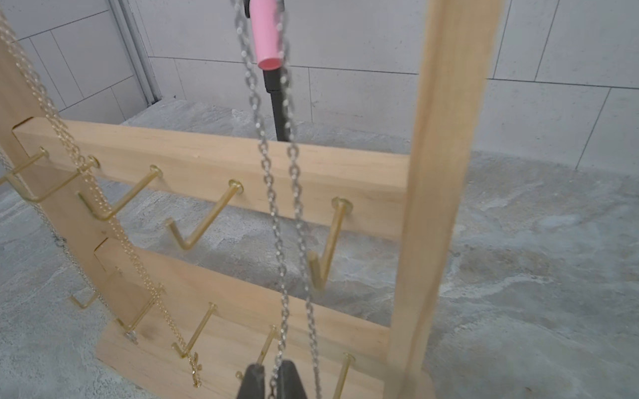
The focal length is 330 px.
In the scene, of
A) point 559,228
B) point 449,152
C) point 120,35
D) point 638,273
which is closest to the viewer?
point 449,152

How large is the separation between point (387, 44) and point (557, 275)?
0.288 meters

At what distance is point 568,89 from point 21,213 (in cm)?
67.4

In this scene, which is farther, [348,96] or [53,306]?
[348,96]

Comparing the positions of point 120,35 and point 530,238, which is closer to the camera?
point 530,238

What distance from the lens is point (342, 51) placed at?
0.460 meters

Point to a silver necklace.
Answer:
(270, 200)

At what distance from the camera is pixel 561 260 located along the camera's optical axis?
0.310m

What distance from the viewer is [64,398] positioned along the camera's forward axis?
23.8 centimetres

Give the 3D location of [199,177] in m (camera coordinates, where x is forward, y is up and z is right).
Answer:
(0.124, 0.008, -0.047)

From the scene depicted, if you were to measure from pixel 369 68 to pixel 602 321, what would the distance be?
13.03 inches

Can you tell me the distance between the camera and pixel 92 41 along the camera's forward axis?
0.577 meters

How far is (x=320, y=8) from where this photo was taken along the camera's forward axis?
43.9cm

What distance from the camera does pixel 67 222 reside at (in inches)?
7.55

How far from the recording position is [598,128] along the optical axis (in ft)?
1.240

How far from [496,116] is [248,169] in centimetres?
37.8

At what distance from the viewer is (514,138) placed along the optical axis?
0.417m

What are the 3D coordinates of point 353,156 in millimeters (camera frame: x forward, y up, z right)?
(107, 12, 10)
